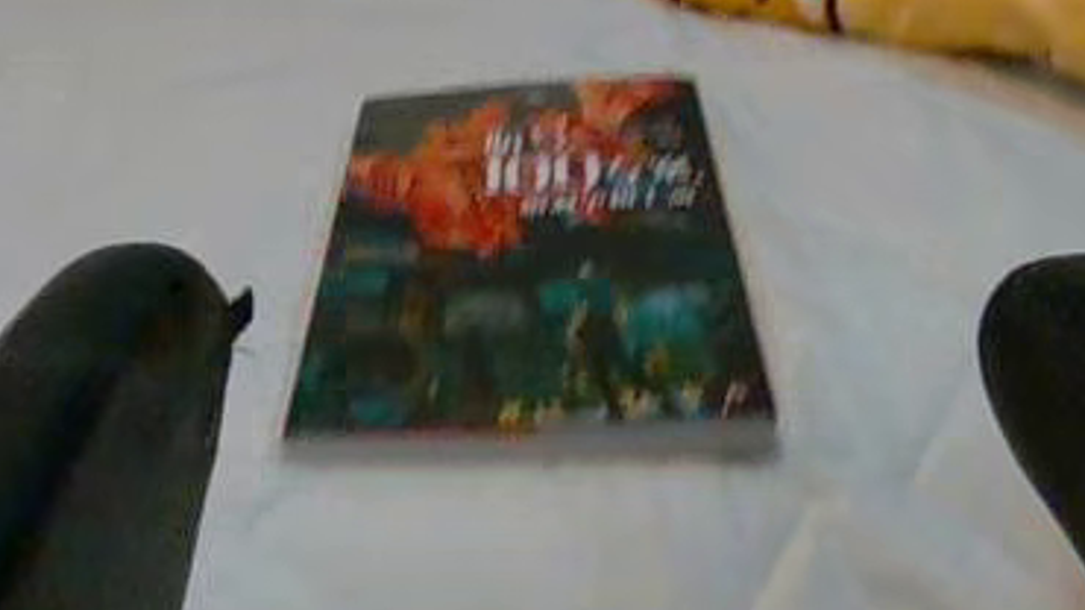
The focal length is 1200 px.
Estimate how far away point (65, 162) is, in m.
0.49
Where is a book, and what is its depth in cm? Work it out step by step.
Location: (529, 277)
Endpoints: (323, 261), (739, 267)
Apparent size = sqrt((739 - 323)^2 + (267 - 261)^2) = 416 px
Real size ≈ 14.1 cm
Depth = focal length * real size / apparent size = 1200 * 14.1 / 416 = 40.7 cm
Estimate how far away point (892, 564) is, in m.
0.32
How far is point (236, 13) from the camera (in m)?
0.63
